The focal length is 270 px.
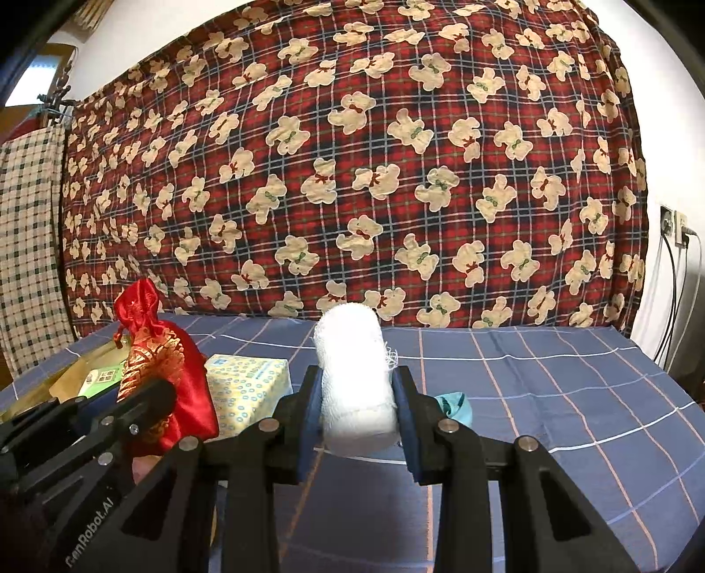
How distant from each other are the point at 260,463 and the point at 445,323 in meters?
0.44

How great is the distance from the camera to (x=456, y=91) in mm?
318

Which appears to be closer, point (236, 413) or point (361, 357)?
point (361, 357)

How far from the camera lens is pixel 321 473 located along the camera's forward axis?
18.0cm

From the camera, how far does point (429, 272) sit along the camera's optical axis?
43.1 cm

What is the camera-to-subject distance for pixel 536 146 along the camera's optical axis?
325mm

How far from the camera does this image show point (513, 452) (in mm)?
62

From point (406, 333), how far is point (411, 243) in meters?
0.14

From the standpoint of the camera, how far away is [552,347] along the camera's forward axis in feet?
1.14

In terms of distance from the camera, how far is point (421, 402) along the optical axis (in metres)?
0.09

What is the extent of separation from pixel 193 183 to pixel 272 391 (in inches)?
16.98

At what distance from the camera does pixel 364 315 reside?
0.14 meters

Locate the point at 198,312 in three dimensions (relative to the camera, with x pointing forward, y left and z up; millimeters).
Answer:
(521, 342, -20)

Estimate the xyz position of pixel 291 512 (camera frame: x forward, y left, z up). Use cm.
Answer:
(14.2, 4.4, -14.4)

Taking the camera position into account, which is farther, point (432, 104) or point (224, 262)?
point (224, 262)

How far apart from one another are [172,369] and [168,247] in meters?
0.48

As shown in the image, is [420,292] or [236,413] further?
[420,292]

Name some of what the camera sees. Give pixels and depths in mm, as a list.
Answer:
- blue cloth (551,397): 239 mm
- bear-print blanket (353,154): 372 mm
- white gauze roll (353,375): 109 mm
- pouch (163,366): 109 mm
- yellow dotted tissue pack (247,388): 203 mm
